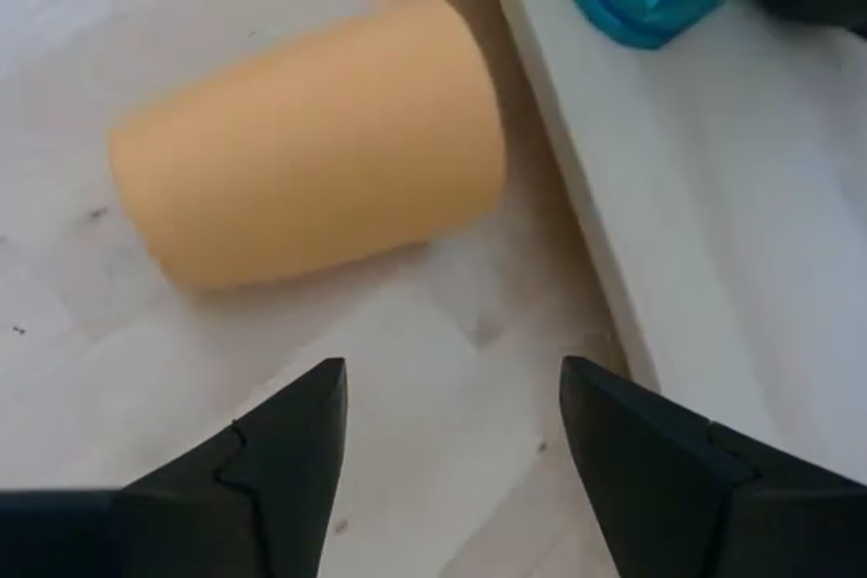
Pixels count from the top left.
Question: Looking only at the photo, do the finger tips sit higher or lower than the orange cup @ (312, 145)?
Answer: Lower.

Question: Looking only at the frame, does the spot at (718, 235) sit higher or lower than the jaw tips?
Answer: Higher.

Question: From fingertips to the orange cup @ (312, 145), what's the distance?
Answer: About 0.075 m.

